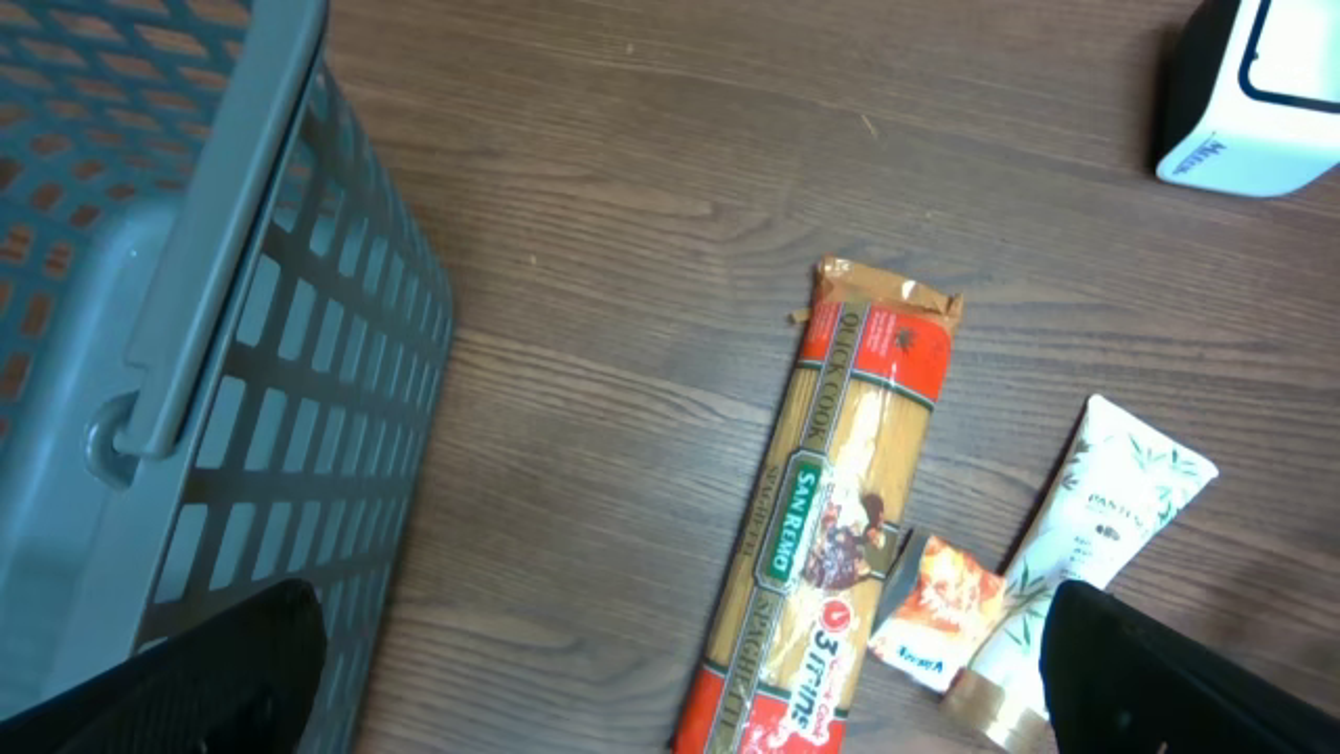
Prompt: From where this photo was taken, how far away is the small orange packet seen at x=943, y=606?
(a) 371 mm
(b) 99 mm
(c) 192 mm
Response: (a)

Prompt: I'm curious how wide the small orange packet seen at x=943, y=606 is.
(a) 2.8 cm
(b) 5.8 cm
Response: (b)

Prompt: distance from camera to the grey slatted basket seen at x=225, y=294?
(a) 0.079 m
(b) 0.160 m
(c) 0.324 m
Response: (b)

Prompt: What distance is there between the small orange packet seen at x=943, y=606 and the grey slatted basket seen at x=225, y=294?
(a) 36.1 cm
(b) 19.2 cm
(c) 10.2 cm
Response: (a)

